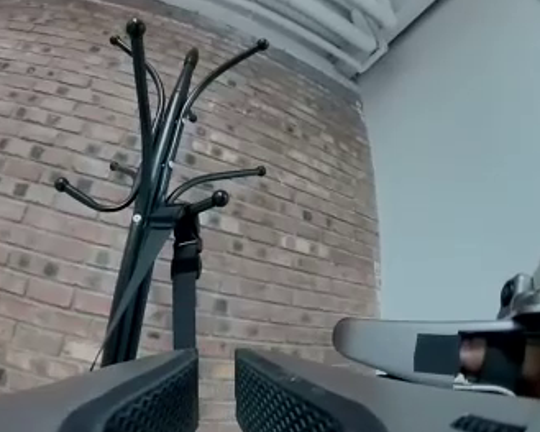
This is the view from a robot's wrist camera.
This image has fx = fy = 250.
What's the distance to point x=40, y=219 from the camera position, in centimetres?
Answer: about 44.1 centimetres
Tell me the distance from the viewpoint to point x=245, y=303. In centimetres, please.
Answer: about 66.7 centimetres
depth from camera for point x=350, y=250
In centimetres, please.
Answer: about 95.7 centimetres
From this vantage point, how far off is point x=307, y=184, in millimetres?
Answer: about 940 millimetres
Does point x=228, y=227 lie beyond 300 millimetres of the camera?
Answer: yes
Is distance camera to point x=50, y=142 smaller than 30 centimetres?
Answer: no
